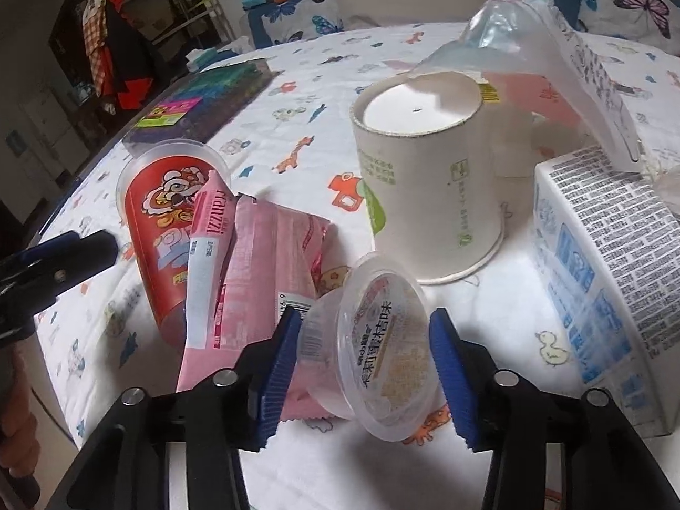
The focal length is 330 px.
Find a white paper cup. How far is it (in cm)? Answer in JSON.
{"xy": [421, 130], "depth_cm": 10.2}
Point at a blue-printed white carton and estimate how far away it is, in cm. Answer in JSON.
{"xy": [638, 303], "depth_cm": 6.6}
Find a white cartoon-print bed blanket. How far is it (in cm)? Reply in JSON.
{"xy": [342, 502], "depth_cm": 10.2}
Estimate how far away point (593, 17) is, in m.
0.651
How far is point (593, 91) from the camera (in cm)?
7.5
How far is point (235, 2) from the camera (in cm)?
140.5
